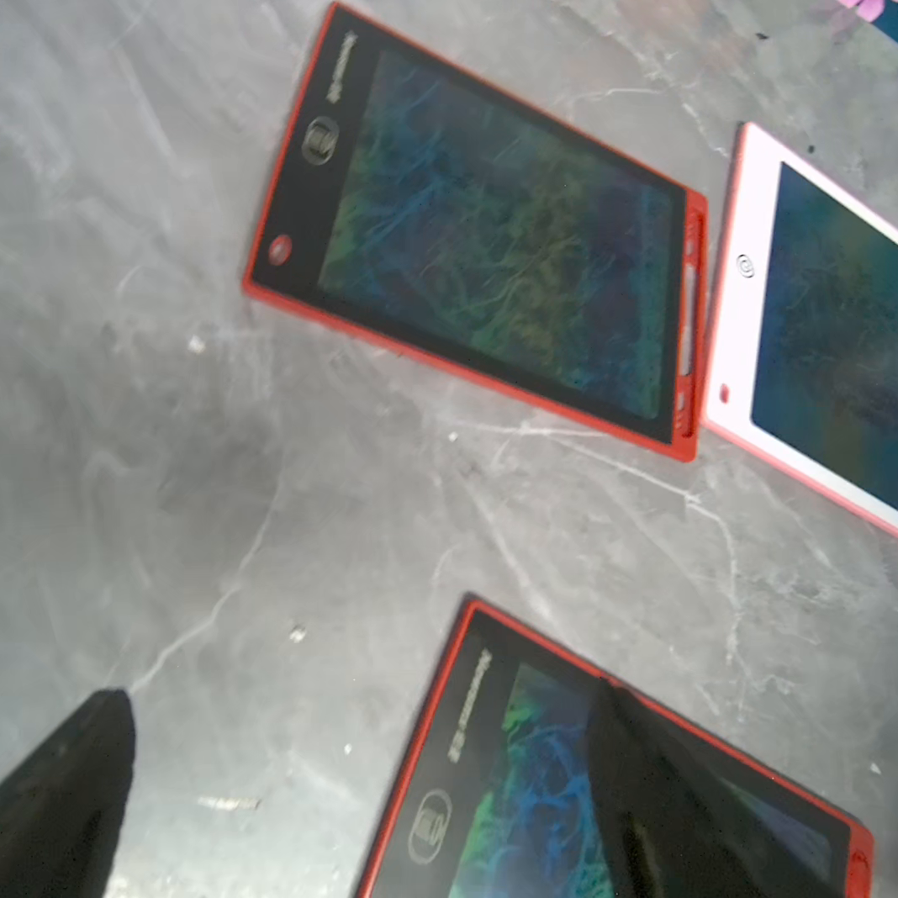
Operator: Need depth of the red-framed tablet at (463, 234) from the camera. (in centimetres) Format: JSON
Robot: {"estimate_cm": 25.6}
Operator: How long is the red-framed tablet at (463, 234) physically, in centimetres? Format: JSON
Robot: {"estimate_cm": 22.4}
